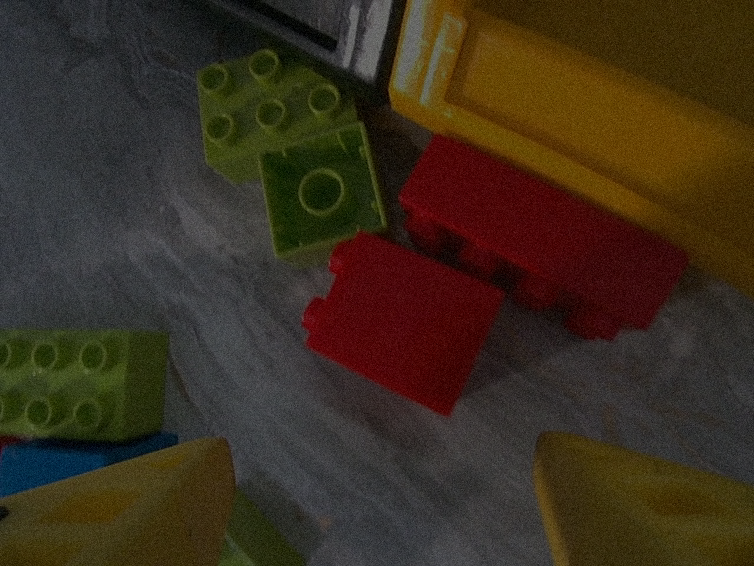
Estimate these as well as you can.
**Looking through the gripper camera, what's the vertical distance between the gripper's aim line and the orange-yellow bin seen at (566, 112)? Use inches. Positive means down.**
-2.5

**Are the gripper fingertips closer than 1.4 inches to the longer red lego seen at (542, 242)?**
No.

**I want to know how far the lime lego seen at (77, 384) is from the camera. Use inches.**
5.3

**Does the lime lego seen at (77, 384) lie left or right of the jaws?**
left

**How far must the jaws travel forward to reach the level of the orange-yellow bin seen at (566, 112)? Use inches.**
1.4

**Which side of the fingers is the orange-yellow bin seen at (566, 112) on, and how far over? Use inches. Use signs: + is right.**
1.6

